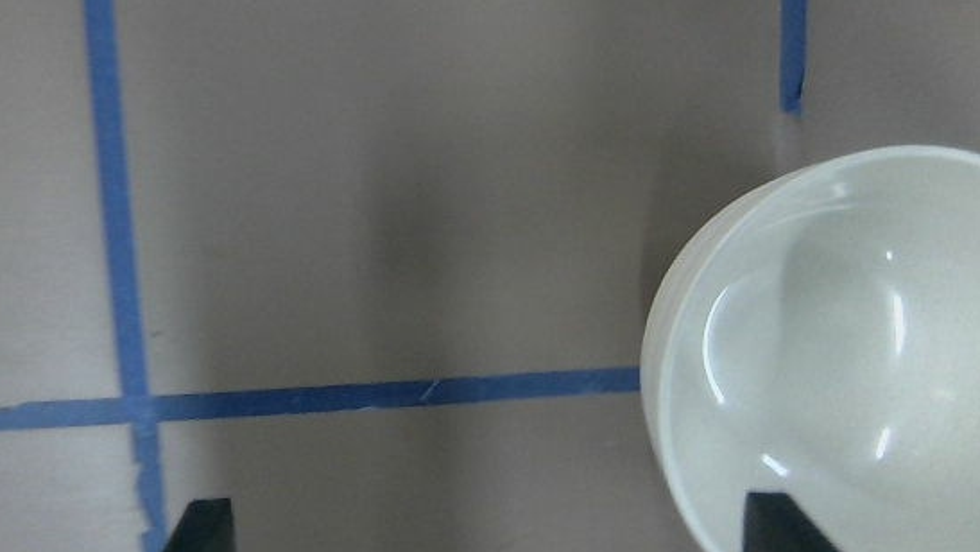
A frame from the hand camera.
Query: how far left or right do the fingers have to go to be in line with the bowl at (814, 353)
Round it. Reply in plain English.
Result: The sideways correction needed to align the end effector with the bowl at (814, 353) is 14 centimetres right.
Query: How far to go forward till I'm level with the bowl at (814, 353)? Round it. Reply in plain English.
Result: Measured along the approach axis, the fingertips are short of the bowl at (814, 353) by 16 centimetres.
